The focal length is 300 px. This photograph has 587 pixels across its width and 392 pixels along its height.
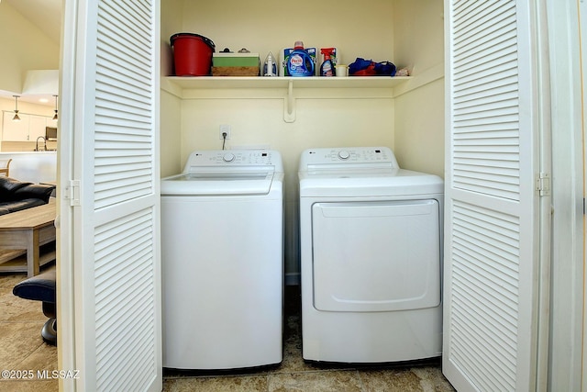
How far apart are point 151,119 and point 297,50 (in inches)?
47.0

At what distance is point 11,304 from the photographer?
2072 millimetres

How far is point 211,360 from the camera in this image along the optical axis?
1.38m

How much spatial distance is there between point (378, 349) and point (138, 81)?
153 centimetres

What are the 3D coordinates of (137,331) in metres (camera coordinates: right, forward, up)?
(-0.57, 1.10, -0.50)

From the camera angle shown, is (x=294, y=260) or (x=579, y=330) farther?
(x=294, y=260)

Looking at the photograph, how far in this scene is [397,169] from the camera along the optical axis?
1.93 meters

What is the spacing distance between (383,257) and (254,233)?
60cm

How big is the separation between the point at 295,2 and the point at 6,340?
284 cm

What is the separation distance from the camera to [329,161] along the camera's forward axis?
1.98 m

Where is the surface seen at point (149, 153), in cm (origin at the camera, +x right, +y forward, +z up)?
(-57, 118, 17)

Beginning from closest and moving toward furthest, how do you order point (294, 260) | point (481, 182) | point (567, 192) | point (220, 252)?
point (567, 192) < point (481, 182) < point (220, 252) < point (294, 260)

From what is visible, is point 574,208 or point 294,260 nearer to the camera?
point 574,208

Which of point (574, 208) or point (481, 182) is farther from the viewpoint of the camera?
point (481, 182)

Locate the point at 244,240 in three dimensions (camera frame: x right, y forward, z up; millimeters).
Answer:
(-218, 1331, -195)

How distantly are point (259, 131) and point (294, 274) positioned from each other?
1144mm

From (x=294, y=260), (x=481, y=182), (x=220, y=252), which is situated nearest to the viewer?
(x=481, y=182)

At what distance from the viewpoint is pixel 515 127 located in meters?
0.93

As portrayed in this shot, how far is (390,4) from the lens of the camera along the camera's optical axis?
2295 mm

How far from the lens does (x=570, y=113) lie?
2.86ft

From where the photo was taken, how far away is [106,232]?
93cm

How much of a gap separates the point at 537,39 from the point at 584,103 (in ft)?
0.74

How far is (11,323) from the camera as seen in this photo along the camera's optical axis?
183 centimetres
